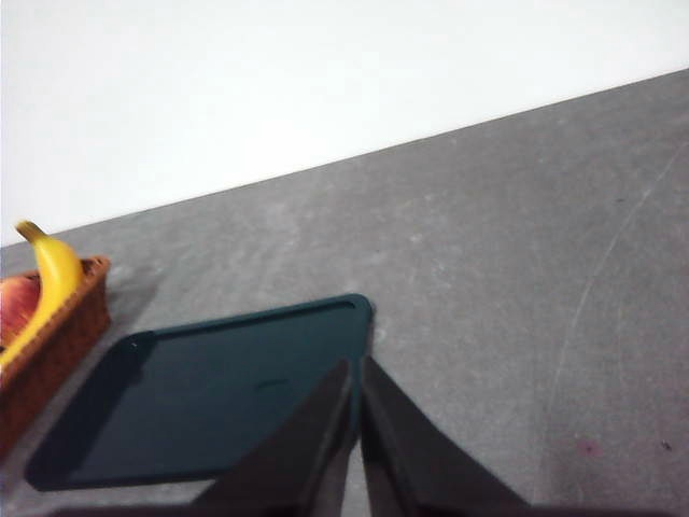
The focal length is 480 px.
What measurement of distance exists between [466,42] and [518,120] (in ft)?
0.397

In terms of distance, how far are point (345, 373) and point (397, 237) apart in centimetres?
39.0

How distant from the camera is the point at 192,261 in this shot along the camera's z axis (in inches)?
23.58

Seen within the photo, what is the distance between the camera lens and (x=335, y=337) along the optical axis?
1.286 ft

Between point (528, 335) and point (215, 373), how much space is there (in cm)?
24.7

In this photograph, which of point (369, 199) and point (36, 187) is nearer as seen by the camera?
point (369, 199)

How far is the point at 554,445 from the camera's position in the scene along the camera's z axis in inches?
10.43

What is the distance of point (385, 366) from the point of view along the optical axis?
35.1 cm

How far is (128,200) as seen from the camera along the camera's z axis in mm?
811

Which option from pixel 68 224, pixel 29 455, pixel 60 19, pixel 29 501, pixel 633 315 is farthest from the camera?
pixel 68 224

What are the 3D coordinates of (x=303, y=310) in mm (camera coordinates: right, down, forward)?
(-45, 48, 434)

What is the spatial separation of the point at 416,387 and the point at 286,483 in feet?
0.878

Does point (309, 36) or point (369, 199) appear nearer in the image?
point (369, 199)

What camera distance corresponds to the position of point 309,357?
382 millimetres

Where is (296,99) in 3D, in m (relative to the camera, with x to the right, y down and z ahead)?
(-0.080, -0.224, 0.690)

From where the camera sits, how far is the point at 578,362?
0.304 meters

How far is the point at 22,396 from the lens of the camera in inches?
16.13
